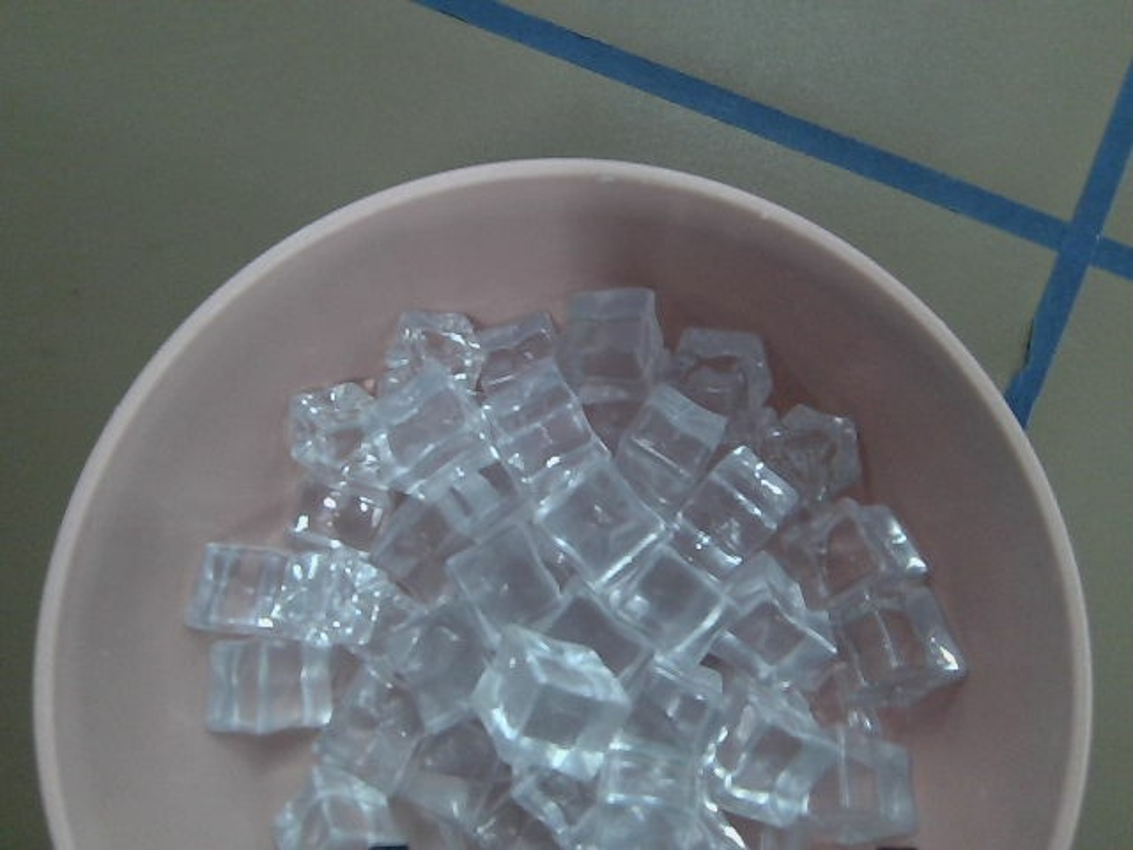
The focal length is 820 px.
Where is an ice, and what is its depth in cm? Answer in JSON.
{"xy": [269, 686], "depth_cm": 20.3}
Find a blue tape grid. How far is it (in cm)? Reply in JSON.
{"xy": [1080, 243], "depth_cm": 25.9}
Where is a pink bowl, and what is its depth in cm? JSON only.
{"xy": [493, 243], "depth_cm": 18.6}
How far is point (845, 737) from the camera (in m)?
0.20
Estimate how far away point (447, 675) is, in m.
0.20
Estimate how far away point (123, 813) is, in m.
0.17
